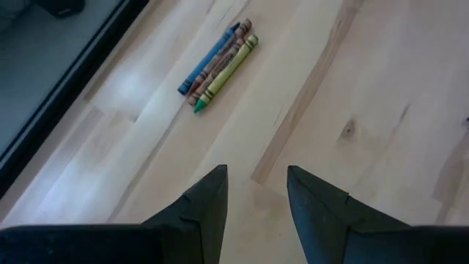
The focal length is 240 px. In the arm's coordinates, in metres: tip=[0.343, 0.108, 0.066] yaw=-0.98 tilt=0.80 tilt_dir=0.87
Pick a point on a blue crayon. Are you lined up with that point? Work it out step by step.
Blue crayon: pixel (183, 89)
Going straight down, the gripper lands at: (277, 198)
Offset right in the picture ~ -0.081 m
Offset up in the picture ~ 0.104 m
Picture right, in the arm's axes = (cos(yaw), sin(yaw)) = (cos(-0.98), sin(-0.98)) = (0.557, -0.830)
Picture up, in the arm's axes = (-sin(yaw), cos(yaw)) = (0.830, 0.557)
Move = offset right * picture right + offset up * picture up = -0.081 * (0.557, -0.830) + 0.104 * (0.830, 0.557) = (0.041, 0.125) m
Goal = tip + move = (0.343, 0.108) + (0.041, 0.125) = (0.384, 0.233) m
Distance to move = sqrt(0.041**2 + 0.125**2) = 0.132 m
Lined up (within 0.02 m)? 0.132 >= 0.02, so no
